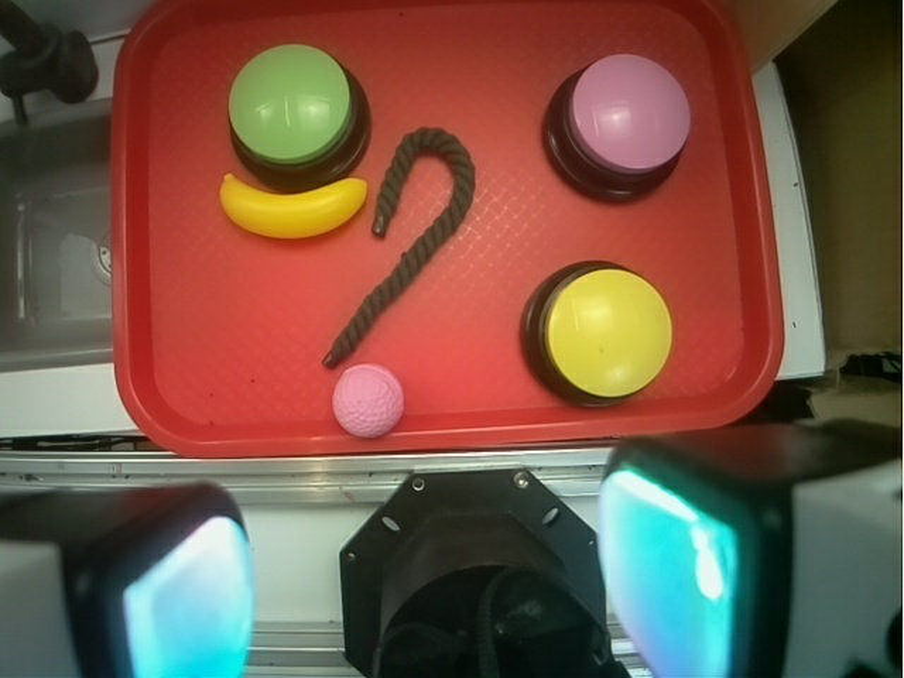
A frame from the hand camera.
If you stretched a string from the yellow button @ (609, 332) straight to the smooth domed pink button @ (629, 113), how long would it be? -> 131 mm
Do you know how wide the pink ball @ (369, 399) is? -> 40 mm
